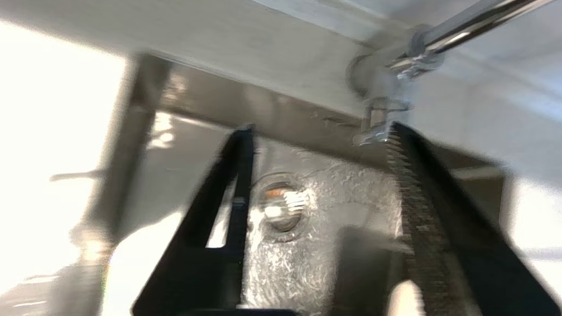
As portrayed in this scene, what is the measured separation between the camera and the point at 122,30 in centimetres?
36.2

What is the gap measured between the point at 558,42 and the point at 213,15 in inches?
15.80

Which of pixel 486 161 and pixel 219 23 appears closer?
pixel 219 23

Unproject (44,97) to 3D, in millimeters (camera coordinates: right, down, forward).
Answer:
(-221, -57, 343)

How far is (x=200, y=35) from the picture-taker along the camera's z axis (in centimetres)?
38.4

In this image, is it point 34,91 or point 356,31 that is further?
point 356,31

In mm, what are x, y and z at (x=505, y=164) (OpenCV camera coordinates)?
(310, 9, 490)

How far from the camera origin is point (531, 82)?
479mm

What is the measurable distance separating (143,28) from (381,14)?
255mm

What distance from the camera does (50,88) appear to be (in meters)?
0.345

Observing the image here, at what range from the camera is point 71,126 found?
1.141 feet

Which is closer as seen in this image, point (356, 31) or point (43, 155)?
point (43, 155)

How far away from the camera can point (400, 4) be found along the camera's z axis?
1.256 ft

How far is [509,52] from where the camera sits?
0.437 meters

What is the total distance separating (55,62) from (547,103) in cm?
62.5

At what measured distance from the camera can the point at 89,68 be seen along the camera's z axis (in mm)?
353

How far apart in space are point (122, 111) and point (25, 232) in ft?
0.447
